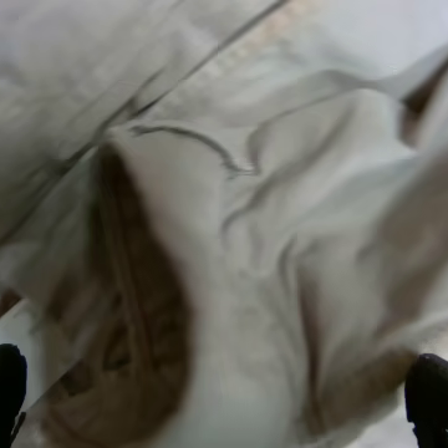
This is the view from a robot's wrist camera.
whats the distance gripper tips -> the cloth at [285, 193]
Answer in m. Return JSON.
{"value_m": 0.082}

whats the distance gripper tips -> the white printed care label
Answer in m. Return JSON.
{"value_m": 0.099}

